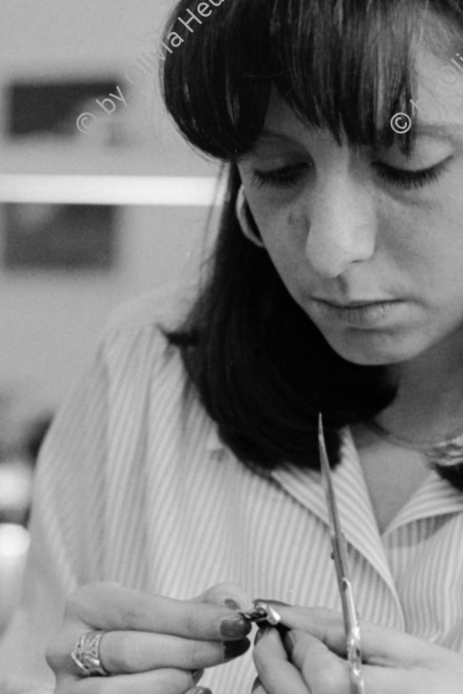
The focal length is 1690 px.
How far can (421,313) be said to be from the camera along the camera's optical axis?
126 cm

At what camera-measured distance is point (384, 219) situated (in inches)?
47.0

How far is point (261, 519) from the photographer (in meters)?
1.39

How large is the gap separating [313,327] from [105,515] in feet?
0.80

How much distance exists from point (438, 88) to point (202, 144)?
18 centimetres

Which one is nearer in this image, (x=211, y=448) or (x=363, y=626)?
(x=363, y=626)

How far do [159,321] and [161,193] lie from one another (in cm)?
359

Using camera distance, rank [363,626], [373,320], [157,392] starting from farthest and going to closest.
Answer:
1. [157,392]
2. [373,320]
3. [363,626]

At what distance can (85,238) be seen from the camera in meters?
6.12

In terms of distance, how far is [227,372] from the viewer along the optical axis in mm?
1449

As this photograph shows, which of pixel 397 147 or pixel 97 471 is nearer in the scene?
pixel 397 147

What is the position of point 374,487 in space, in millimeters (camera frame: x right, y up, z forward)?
(119, -117, 1409)

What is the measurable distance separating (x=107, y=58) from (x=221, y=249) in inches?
187

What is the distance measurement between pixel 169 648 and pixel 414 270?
0.32 metres

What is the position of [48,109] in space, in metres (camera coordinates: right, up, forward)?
(-0.66, 0.85, 6.15)

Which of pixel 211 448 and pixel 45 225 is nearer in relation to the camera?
pixel 211 448

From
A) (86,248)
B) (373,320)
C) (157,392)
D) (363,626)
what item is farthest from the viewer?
(86,248)

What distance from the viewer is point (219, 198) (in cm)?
152

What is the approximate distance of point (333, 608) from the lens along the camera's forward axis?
4.35 feet

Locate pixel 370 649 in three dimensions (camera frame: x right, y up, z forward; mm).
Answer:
(84, -182, 1010)

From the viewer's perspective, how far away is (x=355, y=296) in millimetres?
1225

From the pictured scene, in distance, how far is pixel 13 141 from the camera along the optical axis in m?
5.86

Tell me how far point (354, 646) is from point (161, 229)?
5.04 meters
